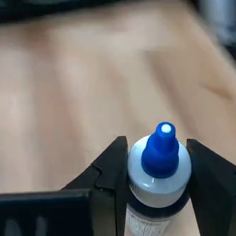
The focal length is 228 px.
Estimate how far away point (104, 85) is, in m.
0.234
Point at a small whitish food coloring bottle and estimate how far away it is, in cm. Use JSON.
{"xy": [158, 173], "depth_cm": 8.5}
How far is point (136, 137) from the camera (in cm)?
20.8
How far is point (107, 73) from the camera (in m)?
0.242
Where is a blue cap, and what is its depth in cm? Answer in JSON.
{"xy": [161, 150], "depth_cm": 7.9}
